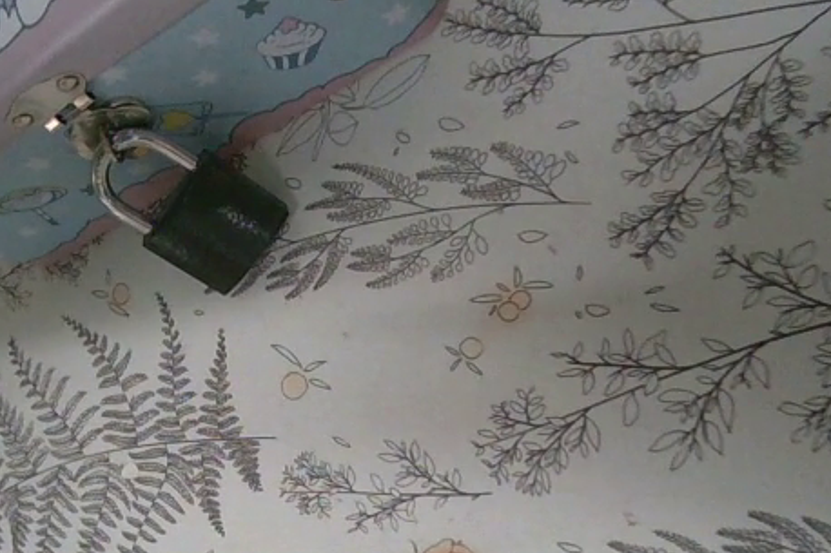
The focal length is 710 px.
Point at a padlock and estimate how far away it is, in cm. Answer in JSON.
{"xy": [216, 225], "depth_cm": 19.0}
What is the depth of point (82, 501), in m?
0.241
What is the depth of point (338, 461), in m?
0.194
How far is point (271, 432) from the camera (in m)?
0.205
